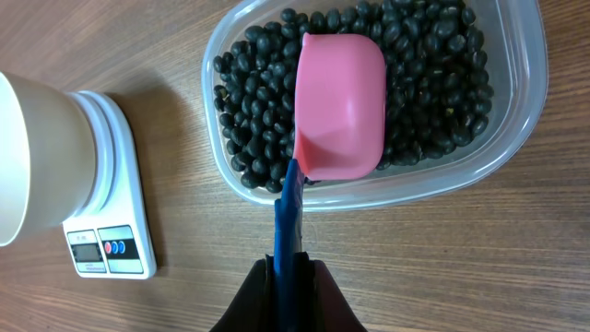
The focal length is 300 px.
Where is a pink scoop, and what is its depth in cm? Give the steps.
Location: (341, 72)
Opposite edges: (338, 179), (342, 35)
Size in pixels = √((342 - 338)² + (179 - 35)²) = 144 px
True size ≈ 6.4 cm
Depth = focal length × true size / size in pixels = 300 × 6.4 / 144 = 13.3 cm
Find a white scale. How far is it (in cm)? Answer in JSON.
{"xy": [107, 231], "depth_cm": 33.2}
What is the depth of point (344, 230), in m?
0.221
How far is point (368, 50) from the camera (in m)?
0.129
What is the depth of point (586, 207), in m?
0.155
